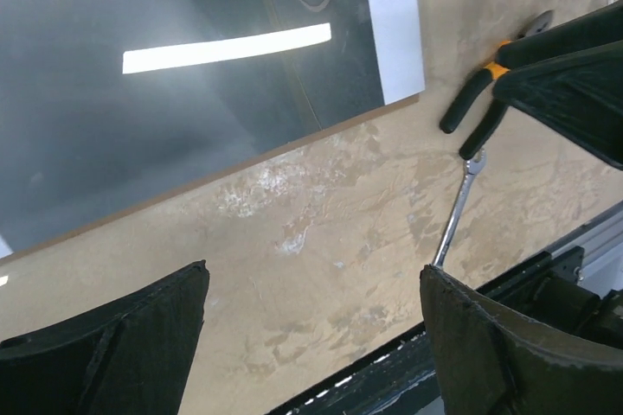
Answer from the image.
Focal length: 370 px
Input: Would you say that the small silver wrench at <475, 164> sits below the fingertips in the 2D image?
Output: no
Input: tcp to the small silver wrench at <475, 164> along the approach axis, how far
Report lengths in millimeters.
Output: 173 millimeters
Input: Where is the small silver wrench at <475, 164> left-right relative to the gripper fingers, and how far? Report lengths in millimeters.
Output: 136 millimeters to the right
